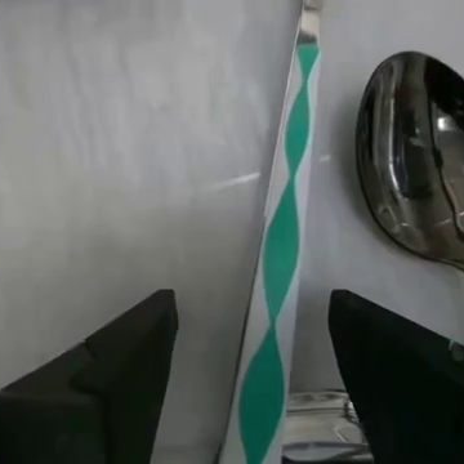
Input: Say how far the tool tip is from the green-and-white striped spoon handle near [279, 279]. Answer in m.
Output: 0.016 m
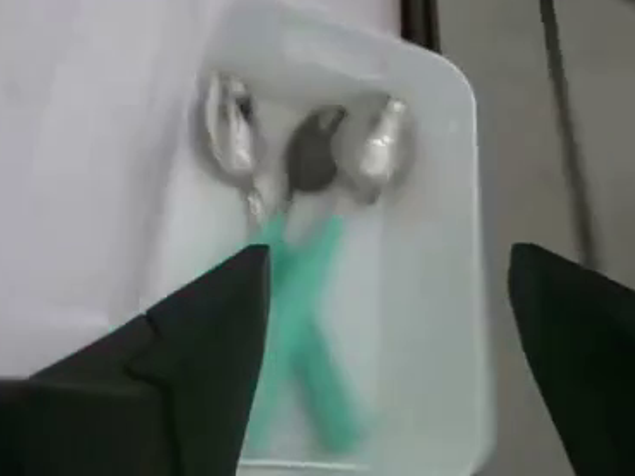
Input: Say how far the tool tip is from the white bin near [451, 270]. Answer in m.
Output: 0.157 m
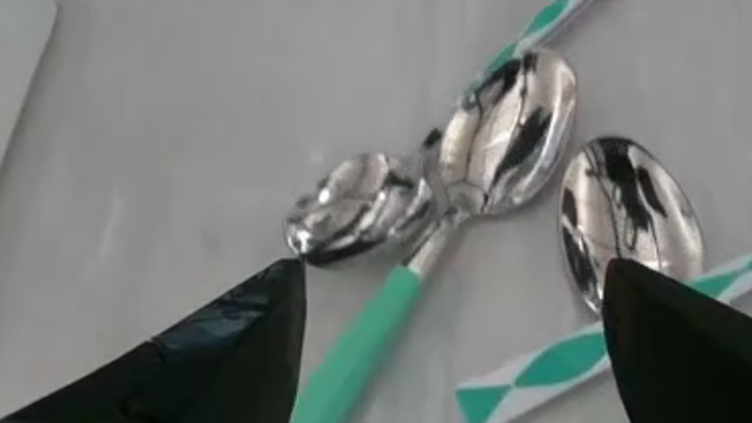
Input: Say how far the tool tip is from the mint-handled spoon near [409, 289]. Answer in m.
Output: 0.092 m
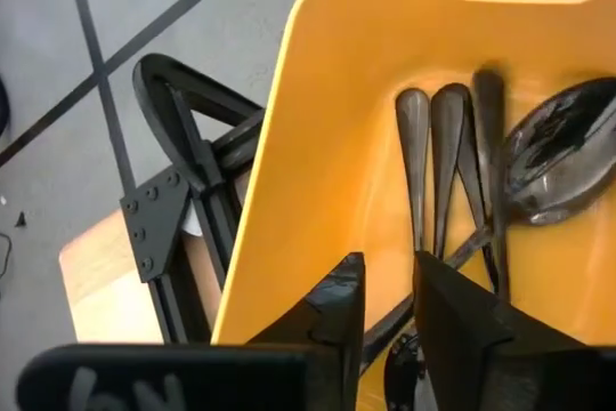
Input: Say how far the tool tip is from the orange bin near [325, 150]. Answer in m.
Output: 0.076 m
